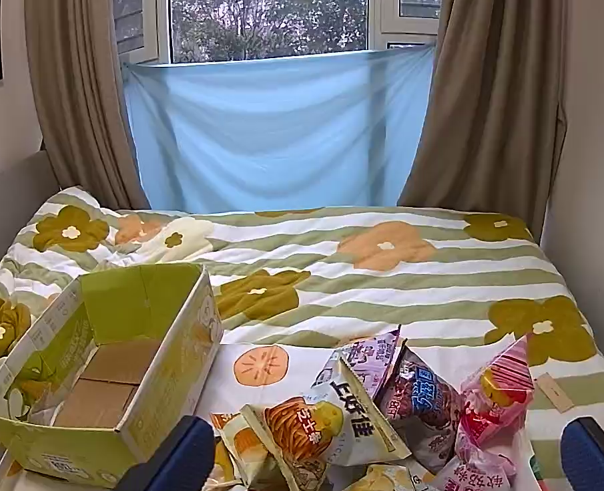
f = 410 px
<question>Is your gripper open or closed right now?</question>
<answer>It looks open.</answer>
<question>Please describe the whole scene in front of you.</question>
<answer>A pile of colourful snack packets lies in front of me, next to an open green cardboard box. Behind them is a bed with a striped, flowered cover. At the back, a light blue cloth hangs across the lower part of a window between brown curtains.</answer>
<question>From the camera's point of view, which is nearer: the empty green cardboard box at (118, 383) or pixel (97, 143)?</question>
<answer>The empty green cardboard box at (118, 383).</answer>
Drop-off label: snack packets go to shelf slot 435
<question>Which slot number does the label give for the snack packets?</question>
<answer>Slot 435</answer>
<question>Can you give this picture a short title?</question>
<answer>Snack Packets and a Box by the Bed</answer>
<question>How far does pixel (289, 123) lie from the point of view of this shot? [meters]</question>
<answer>1.64 m.</answer>
